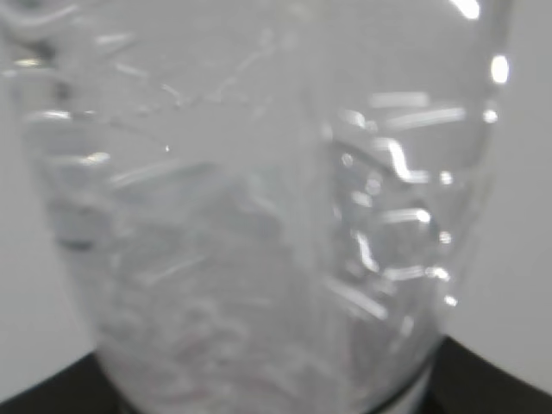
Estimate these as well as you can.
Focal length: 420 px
Between pixel (530, 315) and pixel (5, 305), which is at greater depth? pixel (5, 305)
depth from camera for pixel (523, 273)
(in centimetres) Roughly is fine. Just the number. 23
how far away is pixel (520, 291) from the camera in this shot
(in centimetres) Roughly is fine. Just the number. 23
